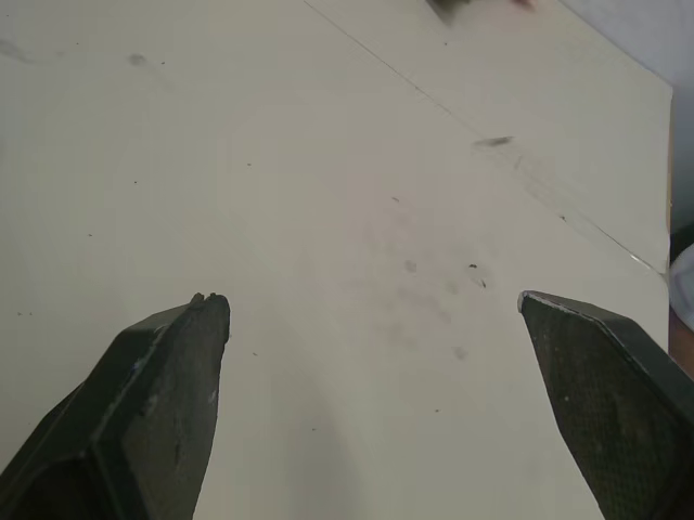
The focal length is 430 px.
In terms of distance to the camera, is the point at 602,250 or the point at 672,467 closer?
the point at 672,467

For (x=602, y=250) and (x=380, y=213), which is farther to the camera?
(x=602, y=250)

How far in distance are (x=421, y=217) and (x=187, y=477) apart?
18.5 cm

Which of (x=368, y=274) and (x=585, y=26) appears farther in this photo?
(x=585, y=26)

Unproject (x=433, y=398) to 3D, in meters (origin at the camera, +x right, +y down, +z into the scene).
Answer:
(0.035, 0.054, 0.170)

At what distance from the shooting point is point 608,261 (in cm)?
28.0

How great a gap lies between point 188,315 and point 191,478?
0.028 m

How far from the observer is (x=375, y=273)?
198mm

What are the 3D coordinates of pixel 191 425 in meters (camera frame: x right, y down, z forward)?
(-0.027, 0.028, 0.073)

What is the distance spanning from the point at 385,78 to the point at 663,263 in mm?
242

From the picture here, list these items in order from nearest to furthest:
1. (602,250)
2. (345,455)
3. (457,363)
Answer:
(345,455) < (457,363) < (602,250)

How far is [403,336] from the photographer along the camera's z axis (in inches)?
7.25

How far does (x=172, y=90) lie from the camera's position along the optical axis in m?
0.207

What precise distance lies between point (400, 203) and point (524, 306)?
140 mm

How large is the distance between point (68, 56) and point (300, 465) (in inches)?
8.05

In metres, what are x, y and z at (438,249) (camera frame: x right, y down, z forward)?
(0.048, -0.006, 0.223)

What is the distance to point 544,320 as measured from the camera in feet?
0.292

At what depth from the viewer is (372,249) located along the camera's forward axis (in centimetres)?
20.6

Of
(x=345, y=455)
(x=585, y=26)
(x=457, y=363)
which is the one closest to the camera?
(x=345, y=455)

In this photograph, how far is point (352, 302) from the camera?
0.184m

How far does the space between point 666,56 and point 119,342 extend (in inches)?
27.79

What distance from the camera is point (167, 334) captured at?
69 mm

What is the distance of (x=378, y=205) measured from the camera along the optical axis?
0.224 m
